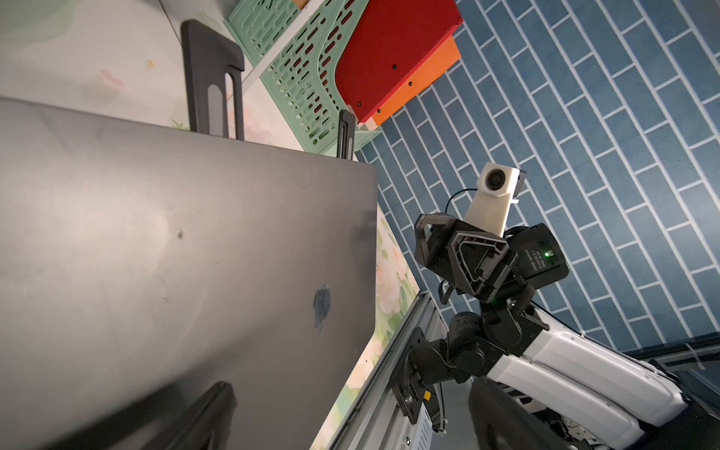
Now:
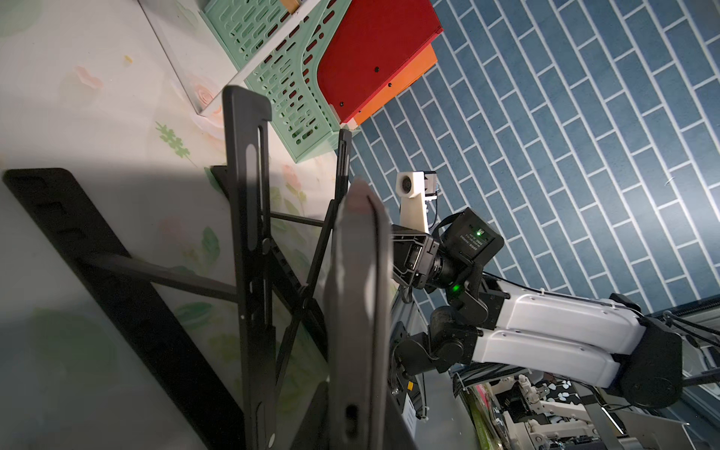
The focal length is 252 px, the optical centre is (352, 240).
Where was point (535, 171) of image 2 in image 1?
[572, 169]
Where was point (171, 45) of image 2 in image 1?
hidden
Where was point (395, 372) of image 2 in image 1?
[409, 379]
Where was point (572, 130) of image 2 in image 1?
[616, 123]
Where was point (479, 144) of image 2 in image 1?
[507, 142]
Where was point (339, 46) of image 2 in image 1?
[356, 46]
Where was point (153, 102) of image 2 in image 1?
[172, 102]
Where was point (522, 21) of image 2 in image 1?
[555, 10]
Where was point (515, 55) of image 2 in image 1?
[547, 45]
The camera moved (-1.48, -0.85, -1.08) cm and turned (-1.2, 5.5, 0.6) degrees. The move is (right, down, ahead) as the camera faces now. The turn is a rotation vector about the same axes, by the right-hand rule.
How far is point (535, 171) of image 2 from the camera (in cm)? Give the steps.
Match in image 1: (572, 169)
Lens distortion: small
Without the rotation = (572, 169) rotated by (1.2, -5.5, -0.6) degrees = (533, 167)
Disparity in y = 167 - 171 = -4 px, too small to triangulate
Depth by eye ≈ 61.3 cm
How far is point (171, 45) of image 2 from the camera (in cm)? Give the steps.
Match in image 1: hidden, so can't triangulate
Depth by eye ≈ 30.5 cm
